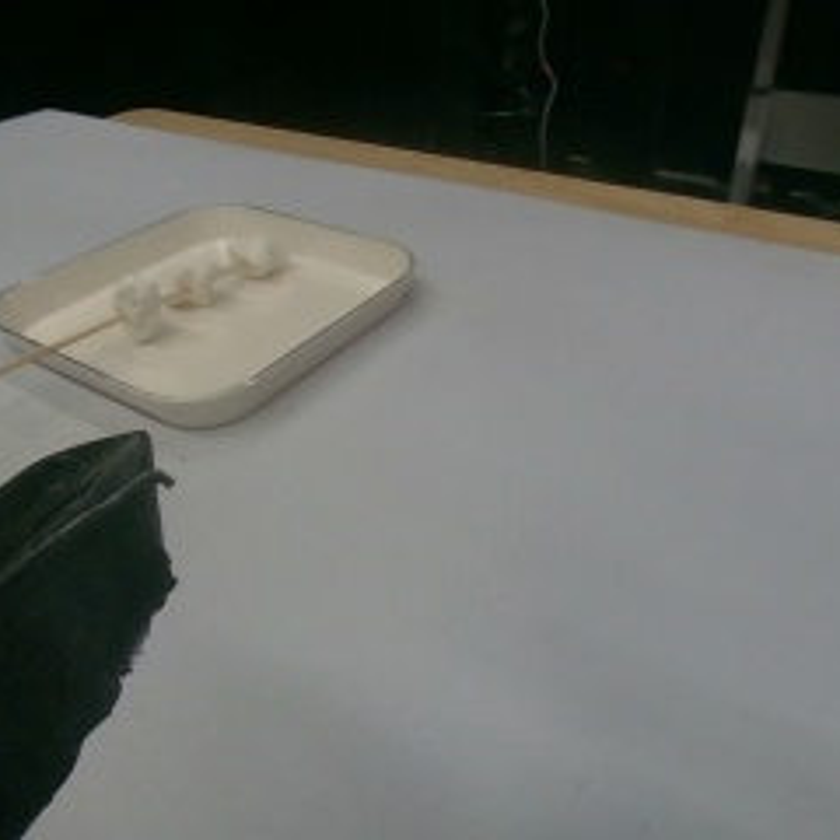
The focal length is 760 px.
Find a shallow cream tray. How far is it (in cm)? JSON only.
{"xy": [236, 348], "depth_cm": 32.8}
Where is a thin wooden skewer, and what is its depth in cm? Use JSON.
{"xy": [173, 299], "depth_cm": 36.4}
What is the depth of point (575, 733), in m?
0.185
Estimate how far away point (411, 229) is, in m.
0.432
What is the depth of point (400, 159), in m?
0.589
